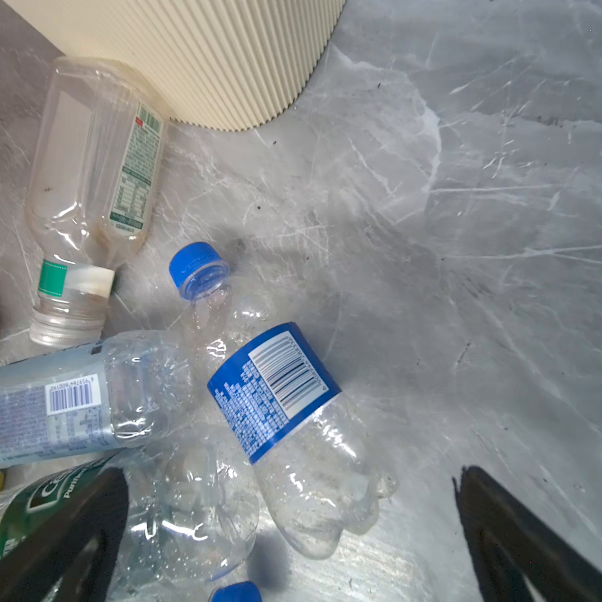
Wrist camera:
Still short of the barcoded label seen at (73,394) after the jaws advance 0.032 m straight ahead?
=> yes
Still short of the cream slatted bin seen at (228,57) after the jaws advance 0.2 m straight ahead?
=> no
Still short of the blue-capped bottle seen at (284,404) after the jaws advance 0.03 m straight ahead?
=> yes
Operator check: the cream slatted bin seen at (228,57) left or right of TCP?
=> Looks like left.
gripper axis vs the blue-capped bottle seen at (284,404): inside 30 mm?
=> yes
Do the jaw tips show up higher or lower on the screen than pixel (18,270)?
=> In the image, the jaw tips appear lower than pixel (18,270).
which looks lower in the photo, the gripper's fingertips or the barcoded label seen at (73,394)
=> In the photo, the gripper's fingertips appear lower than the barcoded label seen at (73,394).
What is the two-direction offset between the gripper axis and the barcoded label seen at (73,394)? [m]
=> Go 0.112 m to the left and 0.037 m down.
